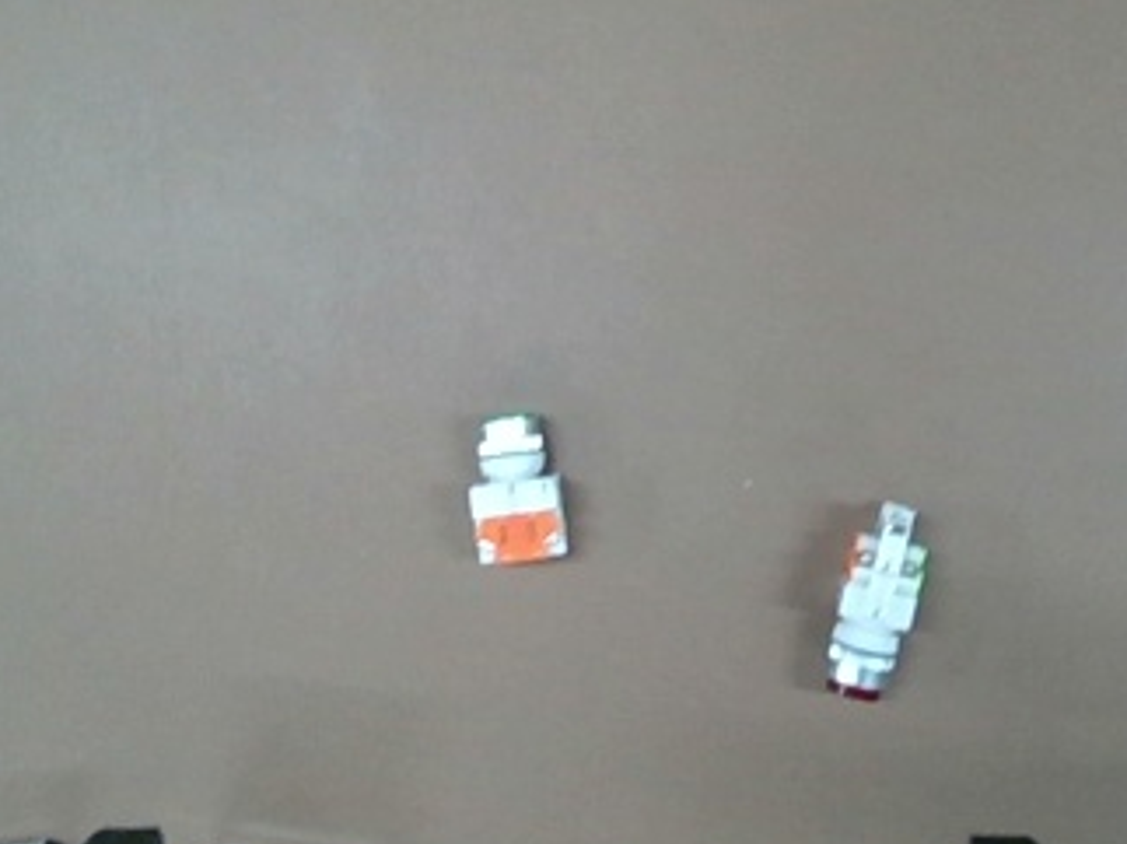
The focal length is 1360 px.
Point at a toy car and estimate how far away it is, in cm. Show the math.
Position in the image: (887, 569)
Edge pixels: (857, 697), (900, 505)
Size in the image = √((900 - 857)² + (697 - 505)²) = 197 px
True size ≈ 8.2 cm
Depth = focal length × true size / size in the image = 1360 × 8.2 / 197 = 56.6 cm
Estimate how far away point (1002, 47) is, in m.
0.603
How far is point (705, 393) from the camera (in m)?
0.605
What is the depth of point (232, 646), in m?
0.608
